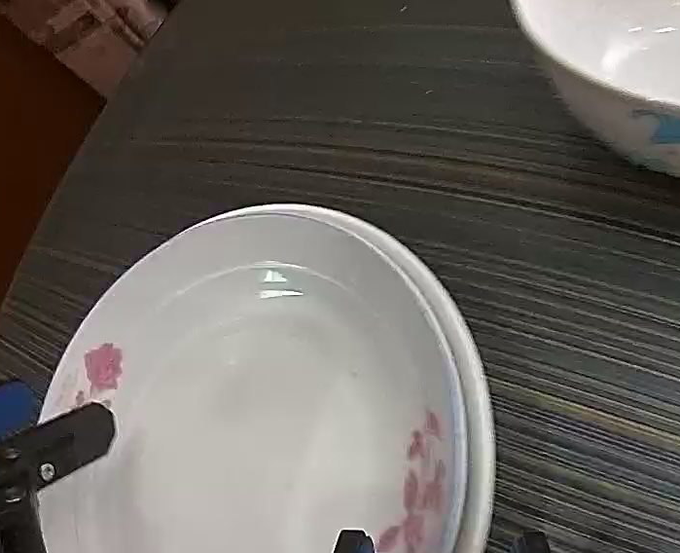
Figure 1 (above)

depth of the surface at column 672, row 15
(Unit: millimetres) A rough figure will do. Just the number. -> 184
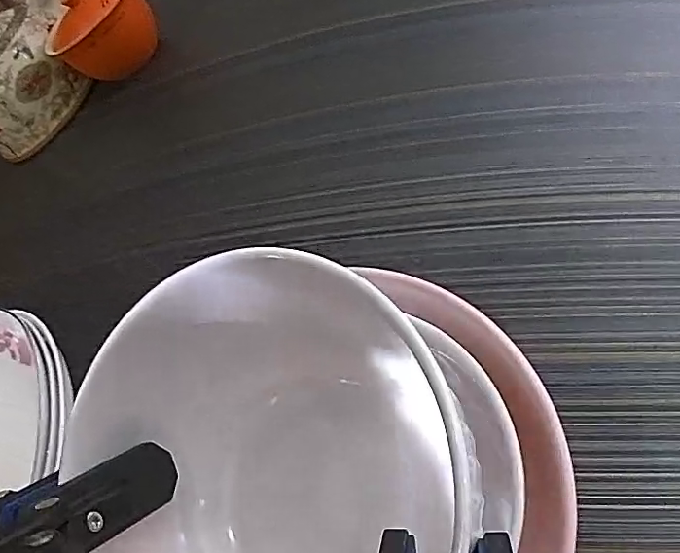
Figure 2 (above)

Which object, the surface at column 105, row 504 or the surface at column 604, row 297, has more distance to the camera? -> surface at column 604, row 297
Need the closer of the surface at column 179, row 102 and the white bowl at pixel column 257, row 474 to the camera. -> white bowl at pixel column 257, row 474
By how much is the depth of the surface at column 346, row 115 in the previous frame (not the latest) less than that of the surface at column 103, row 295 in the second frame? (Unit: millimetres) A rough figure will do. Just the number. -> 98
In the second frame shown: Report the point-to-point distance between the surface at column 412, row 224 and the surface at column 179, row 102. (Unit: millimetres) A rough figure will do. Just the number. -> 222
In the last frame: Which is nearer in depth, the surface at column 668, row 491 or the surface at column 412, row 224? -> surface at column 668, row 491
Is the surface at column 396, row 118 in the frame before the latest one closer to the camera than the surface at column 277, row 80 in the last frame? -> Yes
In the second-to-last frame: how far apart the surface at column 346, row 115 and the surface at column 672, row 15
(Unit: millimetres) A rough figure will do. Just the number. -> 140
